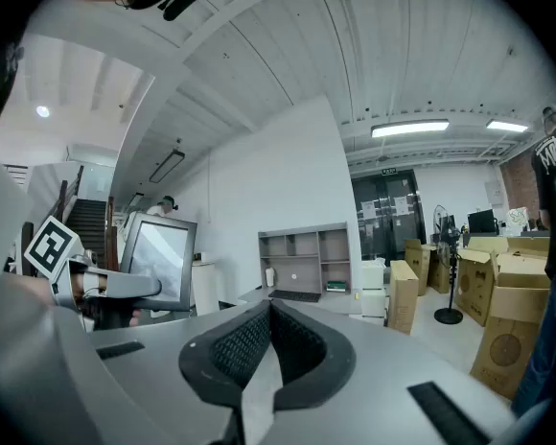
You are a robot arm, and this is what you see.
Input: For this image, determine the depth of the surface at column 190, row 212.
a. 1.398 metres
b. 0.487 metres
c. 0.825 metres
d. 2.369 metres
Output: d
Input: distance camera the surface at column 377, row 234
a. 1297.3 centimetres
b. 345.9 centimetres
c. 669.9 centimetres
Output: b
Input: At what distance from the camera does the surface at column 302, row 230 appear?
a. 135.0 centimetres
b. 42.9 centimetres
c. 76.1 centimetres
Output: a
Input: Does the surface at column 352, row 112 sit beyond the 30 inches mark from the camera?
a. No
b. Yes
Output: b
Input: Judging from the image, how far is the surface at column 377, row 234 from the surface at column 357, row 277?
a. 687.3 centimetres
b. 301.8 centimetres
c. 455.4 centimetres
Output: b
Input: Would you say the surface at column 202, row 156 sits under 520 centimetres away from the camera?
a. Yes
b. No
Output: a
